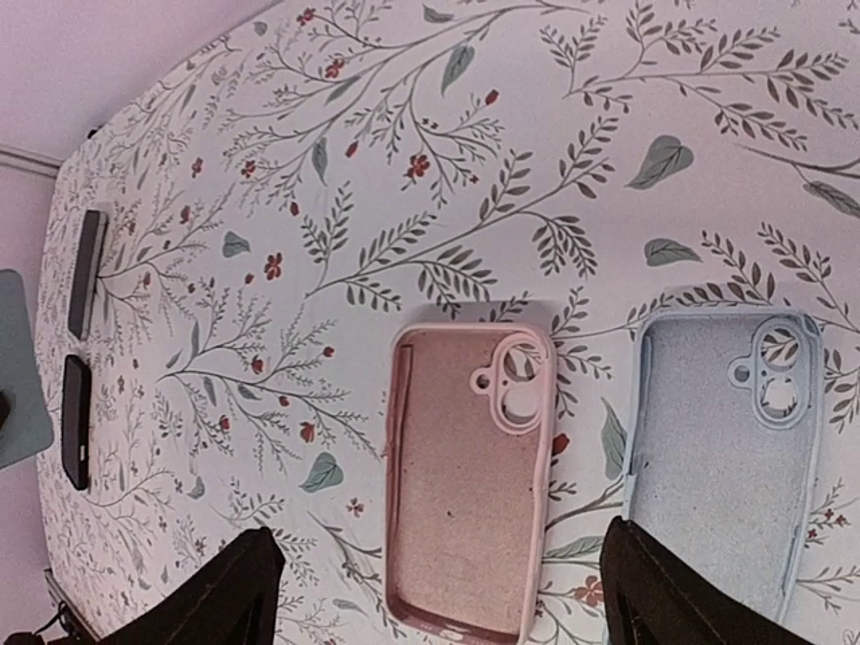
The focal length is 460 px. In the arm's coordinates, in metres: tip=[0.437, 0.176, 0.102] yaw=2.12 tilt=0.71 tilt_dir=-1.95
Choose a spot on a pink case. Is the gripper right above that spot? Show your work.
Pink case: at (473, 386)
Spot straight below the gripper: (544, 469)
Offset right in the picture ≈ -0.032 m
Offset up in the picture ≈ 0.035 m
Picture right, in the arm's axes = (cos(yaw), sin(yaw)) = (cos(2.12), sin(2.12)) = (-0.522, 0.853)
Picture up, in the arm's axes = (-sin(yaw), cos(yaw)) = (-0.853, -0.522)
Move = offset right × picture right + offset up × picture up = -0.032 × (-0.522, 0.853) + 0.035 × (-0.853, -0.522) = (-0.013, -0.046) m
Goal = tip + move = (0.437, 0.176) + (-0.013, -0.046) = (0.424, 0.130) m
Distance to move = √((-0.013)² + (-0.046)²) = 0.048 m
Lined up (within 0.02 m)? 0.048 ≥ 0.02, so no
